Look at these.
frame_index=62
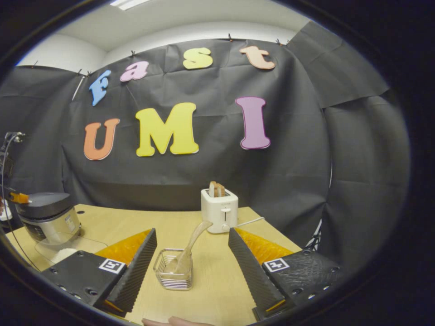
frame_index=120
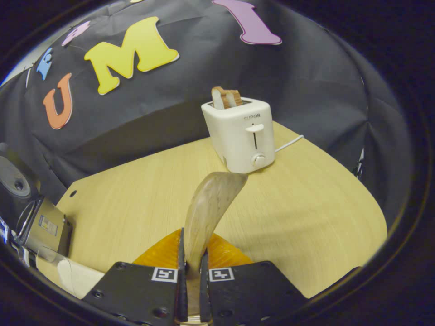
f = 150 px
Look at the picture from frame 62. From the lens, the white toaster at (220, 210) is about 0.509m away.
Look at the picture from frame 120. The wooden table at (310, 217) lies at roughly 0.217m from the camera.
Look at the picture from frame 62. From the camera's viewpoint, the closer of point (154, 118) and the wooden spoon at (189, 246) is the wooden spoon at (189, 246).
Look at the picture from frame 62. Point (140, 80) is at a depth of 0.776m.
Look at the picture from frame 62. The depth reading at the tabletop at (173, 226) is 0.574m.
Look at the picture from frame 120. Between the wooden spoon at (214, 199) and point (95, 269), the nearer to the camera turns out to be the wooden spoon at (214, 199).
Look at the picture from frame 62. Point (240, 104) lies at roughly 0.716m from the camera.
